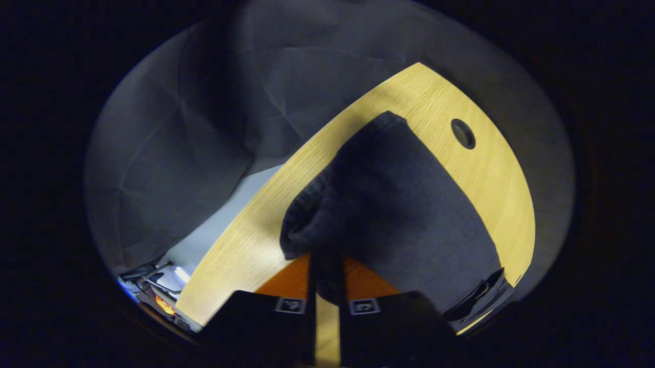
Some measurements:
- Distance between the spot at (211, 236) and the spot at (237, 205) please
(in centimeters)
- 36.5 centimetres.
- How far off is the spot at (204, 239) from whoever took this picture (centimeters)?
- 89.0 centimetres.
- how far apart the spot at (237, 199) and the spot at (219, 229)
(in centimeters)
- 29.1 centimetres.
